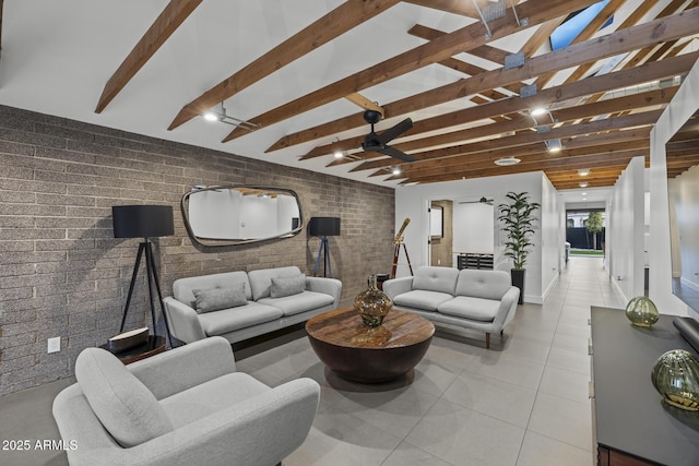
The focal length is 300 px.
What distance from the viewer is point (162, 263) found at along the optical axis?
3.59 meters

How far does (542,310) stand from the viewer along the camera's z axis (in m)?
5.04

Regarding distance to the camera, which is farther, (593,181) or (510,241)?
(593,181)

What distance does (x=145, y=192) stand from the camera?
346cm

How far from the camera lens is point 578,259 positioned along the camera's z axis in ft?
43.8

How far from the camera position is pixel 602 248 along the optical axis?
15.7m

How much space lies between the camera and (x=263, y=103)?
125 inches

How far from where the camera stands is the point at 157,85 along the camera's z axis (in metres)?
2.73

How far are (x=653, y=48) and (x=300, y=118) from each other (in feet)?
12.1

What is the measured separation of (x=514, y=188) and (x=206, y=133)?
5.39m

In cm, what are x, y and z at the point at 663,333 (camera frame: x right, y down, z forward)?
(193, 62, 186)

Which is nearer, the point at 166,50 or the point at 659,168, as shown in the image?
the point at 166,50

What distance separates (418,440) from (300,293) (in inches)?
108

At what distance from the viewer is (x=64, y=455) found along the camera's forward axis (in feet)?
6.35

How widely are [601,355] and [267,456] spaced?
5.61 feet

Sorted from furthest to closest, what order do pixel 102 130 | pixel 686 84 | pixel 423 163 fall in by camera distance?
1. pixel 423 163
2. pixel 102 130
3. pixel 686 84

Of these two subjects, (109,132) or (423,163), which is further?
(423,163)

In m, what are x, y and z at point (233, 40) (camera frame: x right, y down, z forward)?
(-0.89, -1.46, 2.31)

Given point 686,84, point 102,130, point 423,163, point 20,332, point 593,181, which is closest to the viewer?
point 686,84

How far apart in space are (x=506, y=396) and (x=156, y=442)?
2.48m

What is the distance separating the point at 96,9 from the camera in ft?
6.37

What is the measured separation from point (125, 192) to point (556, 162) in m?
6.19

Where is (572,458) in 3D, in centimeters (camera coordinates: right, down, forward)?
(133, 134, 180)
